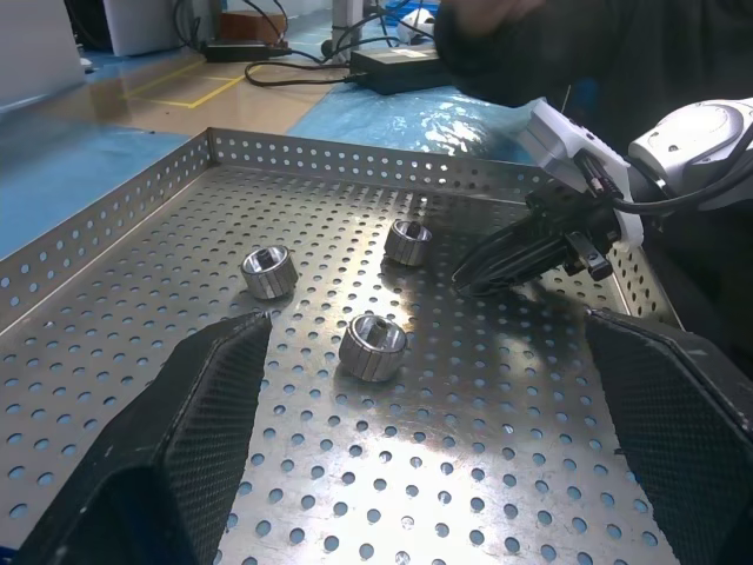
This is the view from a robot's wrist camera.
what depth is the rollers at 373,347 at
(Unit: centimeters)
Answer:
25.2 cm or so.
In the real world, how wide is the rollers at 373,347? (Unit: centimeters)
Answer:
My estimate is 3.5 cm.
